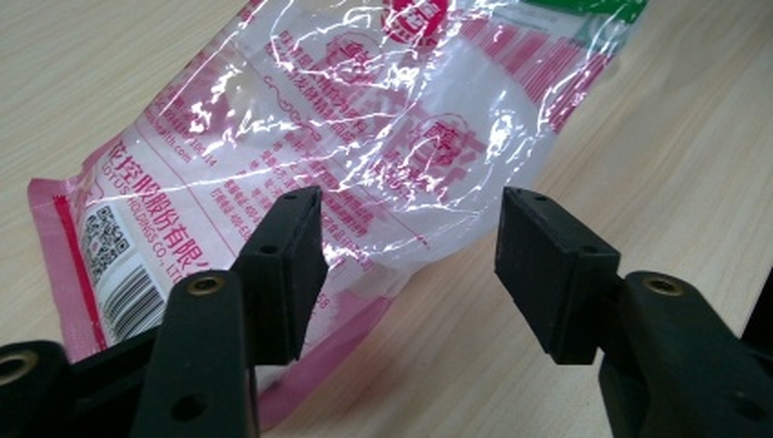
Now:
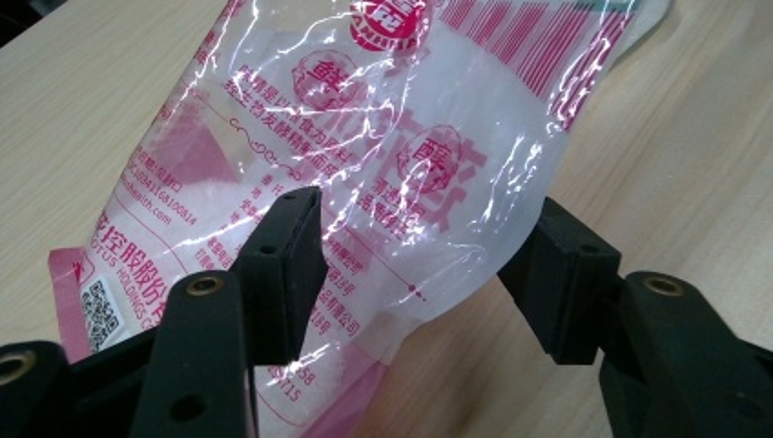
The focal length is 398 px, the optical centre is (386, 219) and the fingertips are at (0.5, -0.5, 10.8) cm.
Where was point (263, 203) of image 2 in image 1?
[282, 156]
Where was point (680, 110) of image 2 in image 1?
[616, 134]
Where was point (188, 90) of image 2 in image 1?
[227, 41]
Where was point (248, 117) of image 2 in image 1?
[282, 78]
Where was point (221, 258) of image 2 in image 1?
[237, 197]
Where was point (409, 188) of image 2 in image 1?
[418, 161]
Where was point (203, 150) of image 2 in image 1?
[233, 100]
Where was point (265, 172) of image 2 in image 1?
[288, 129]
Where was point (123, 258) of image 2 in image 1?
[135, 187]
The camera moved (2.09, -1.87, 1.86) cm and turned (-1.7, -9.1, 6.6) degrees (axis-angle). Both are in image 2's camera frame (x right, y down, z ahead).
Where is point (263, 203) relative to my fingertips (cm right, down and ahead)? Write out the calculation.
In image 1: (282, 156)
Lens distortion: small
Without the rotation = (282, 156) rotated by (1.7, 9.1, -6.6) degrees = (340, 154)
Disparity in x = 340 - 263 = 77 px
Pixels from centre = 340 - 386 = -46 px
Depth = (focal length * move right - pixels from centre * move ahead) / disparity = (398 * 2.09 - (-46) * 1.86) / 77 = (831.82 - (-85.56)) / 77 = 917.38 / 77 = 11.9 cm
Right of the camera = (x - centre x) * depth / focal length = (263 - 386) * 11.9 / 398 = -3.7 cm
Down from the camera = (y - centre y) * depth / focal length = (203 - 219) * 11.9 / 398 = -0.5 cm
From the fingertips = (right, down, depth) - fingertips = (-3.7, -0.5, 11.9) - (0.5, -0.5, 10.8) = (-4.2, 0.0, 1.1) cm
If I closed now, would that point be between the fingertips? maybe
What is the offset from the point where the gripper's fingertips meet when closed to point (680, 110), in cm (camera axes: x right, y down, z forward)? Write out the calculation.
In image 1: (616, 134)
Lens distortion: small
Without the rotation = (616, 134) rotated by (1.7, 9.1, -6.6) degrees = (698, 78)
Disparity in y = 78 - 110 = -32 px
Pixels from centre = 78 - 219 = -141 px
Depth = (focal length * move down - pixels from centre * move ahead) / disparity = (398 * (-1.87) - (-141) * 1.86) / (-32) = (-744.26 - (-262.26)) / (-32) = -482 / (-32) = 15.1 cm
Right of the camera ≈ 11.3 cm
Down from the camera ≈ -4.2 cm
From the fingertips = (right, down, depth) - fingertips = (11.3, -4.2, 15.1) - (0.5, -0.5, 10.8) = (10.8, -3.7, 4.3) cm
If I closed now, would that point be between the fingertips? no
